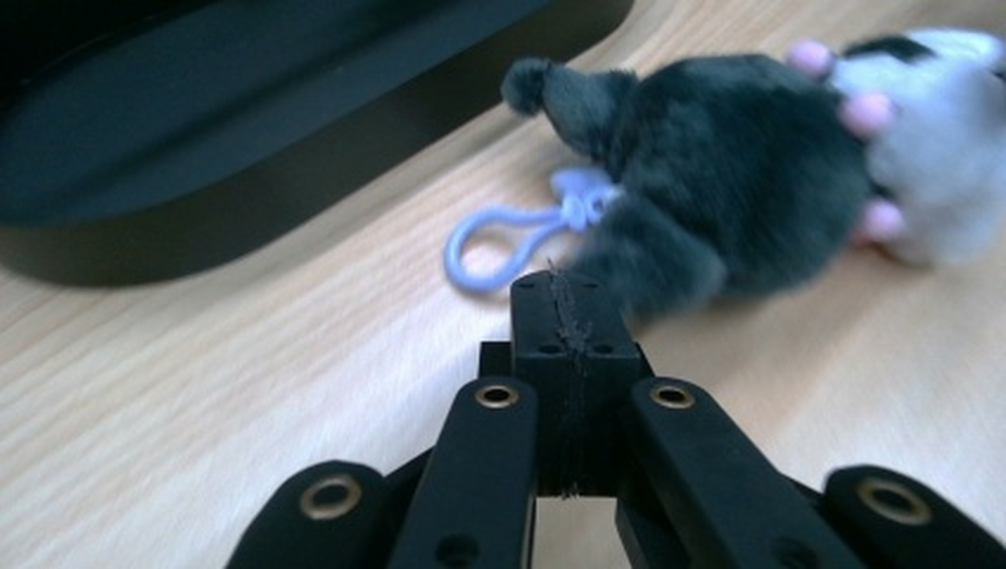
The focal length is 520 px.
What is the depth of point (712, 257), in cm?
12.6
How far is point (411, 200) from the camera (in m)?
0.172
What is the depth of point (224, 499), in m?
0.122
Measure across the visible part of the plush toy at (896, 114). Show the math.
Real size ≈ 6.1 cm
Edges: (896, 36), (896, 257)
Apparent size = 257 - 36 = 221 px
